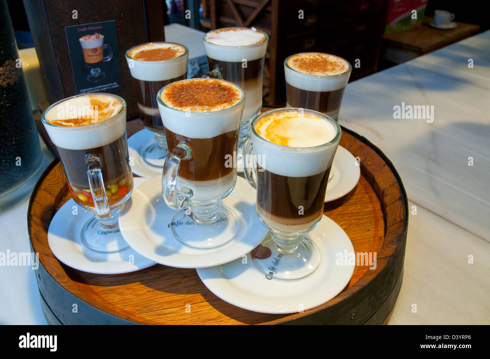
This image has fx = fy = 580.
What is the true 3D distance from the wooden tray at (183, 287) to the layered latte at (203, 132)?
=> It's about 13.7 centimetres.
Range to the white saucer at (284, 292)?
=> That's 49.6 centimetres.
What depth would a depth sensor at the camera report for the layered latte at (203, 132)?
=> It's roughly 50.8 centimetres from the lens.
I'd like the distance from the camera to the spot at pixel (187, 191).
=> It's roughly 54.3 centimetres from the lens.
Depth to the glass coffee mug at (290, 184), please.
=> Estimated at 48.9 centimetres.
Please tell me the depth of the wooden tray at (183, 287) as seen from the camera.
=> Depth: 51.2 centimetres.
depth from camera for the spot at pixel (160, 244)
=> It's roughly 52.0 centimetres from the lens.
